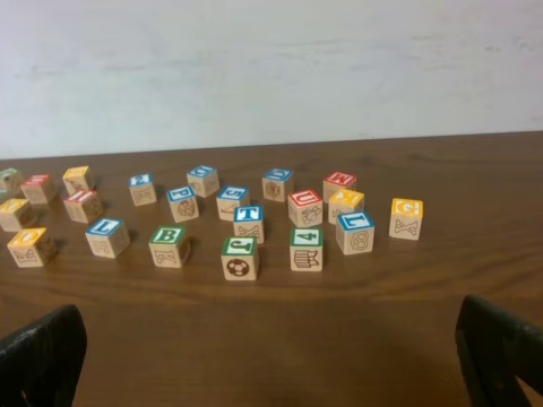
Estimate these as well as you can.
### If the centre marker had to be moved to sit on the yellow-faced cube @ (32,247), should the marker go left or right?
Left

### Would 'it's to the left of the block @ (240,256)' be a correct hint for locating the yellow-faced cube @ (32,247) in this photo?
Yes

